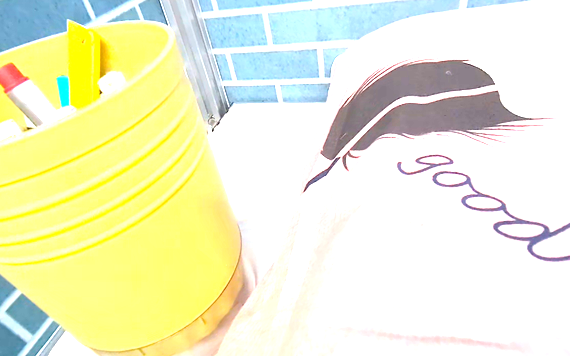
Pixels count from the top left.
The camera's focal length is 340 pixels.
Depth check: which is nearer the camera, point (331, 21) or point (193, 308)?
point (193, 308)
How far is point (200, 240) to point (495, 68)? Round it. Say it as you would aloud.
twenty centimetres
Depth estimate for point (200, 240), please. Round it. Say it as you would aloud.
nineteen centimetres
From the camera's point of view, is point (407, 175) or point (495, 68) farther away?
point (495, 68)
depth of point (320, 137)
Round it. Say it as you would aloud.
twenty-three centimetres
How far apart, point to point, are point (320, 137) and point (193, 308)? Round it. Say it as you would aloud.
thirteen centimetres
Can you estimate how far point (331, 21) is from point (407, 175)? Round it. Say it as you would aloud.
thirty-two centimetres
